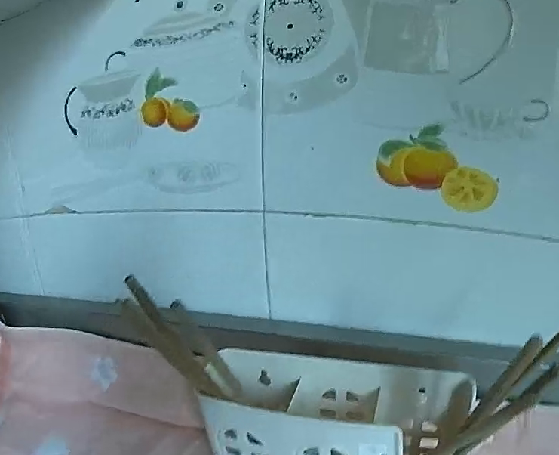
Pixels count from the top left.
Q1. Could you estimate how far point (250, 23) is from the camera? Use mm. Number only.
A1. 375

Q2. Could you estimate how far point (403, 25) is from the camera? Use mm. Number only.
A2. 335

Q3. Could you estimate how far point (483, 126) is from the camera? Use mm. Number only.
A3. 335

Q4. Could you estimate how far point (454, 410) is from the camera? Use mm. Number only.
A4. 303

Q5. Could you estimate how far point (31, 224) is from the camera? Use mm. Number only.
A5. 537

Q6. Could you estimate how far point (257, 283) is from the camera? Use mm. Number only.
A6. 448

